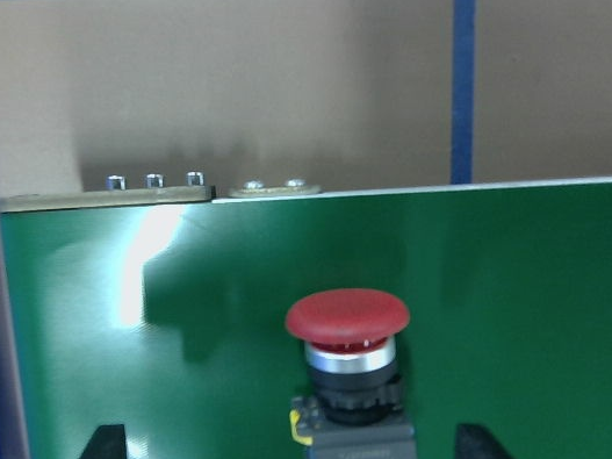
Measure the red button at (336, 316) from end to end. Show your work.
Actual size: about 4.4 cm
Edge pixels: (285, 319), (408, 314)
Size in the image = sqrt((408 - 285)^2 + (319 - 314)^2) = 123 px
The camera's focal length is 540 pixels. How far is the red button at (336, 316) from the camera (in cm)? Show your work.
Depth = focal length * actual size / size in the image = 540 * 4.4 / 123 = 19.3 cm
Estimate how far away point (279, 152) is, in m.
0.249
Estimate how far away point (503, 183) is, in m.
0.250
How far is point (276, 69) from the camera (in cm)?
24.4
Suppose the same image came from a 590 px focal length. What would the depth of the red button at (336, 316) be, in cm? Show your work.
Depth = focal length * actual size / size in the image = 590 * 4.4 / 123 = 21.1 cm
